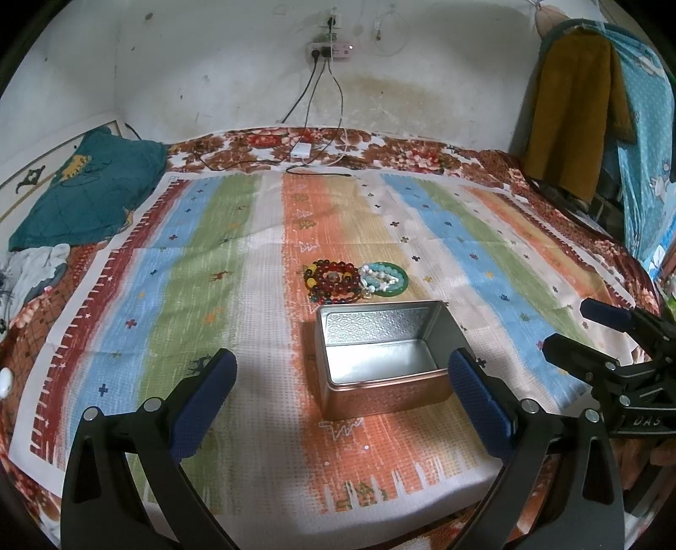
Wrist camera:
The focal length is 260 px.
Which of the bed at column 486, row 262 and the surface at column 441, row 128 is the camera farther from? That's the surface at column 441, row 128.
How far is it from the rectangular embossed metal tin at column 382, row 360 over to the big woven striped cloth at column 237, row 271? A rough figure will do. Straight line: 10 inches.
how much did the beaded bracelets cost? Can't tell the price of the bracelets from a photo.
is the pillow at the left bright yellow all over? No, it's mostly teal.
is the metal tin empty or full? Empty.
